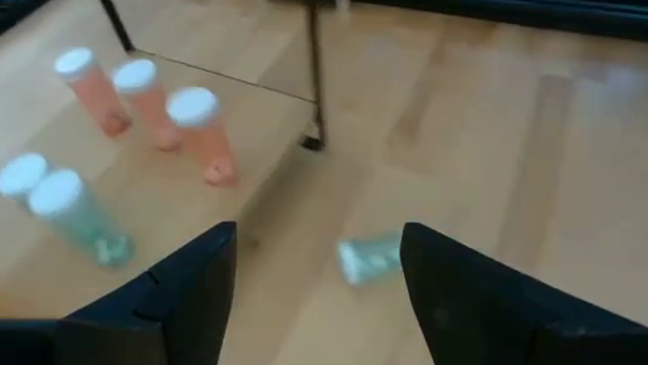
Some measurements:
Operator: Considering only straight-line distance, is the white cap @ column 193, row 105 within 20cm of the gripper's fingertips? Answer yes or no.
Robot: Yes.
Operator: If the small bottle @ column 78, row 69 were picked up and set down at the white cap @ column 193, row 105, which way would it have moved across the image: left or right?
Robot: right
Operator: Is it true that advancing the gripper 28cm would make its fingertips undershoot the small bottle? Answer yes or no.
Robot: No.
